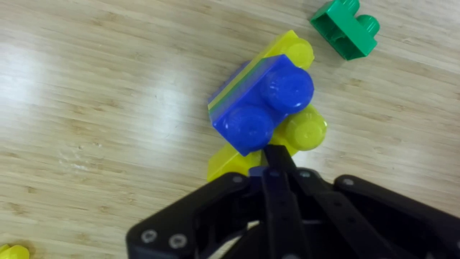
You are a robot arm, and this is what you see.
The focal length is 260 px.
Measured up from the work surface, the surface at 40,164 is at 0.0 in.
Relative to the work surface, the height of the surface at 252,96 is 5.0 in.
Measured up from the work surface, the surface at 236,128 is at 5.4 in.
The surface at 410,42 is 0.0 in above the work surface.
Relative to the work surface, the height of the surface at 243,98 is 5.0 in.
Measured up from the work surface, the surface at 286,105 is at 5.5 in.
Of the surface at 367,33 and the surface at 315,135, the surface at 315,135 is higher.
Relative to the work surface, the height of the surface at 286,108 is 5.5 in.
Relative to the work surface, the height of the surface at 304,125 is 5.1 in.
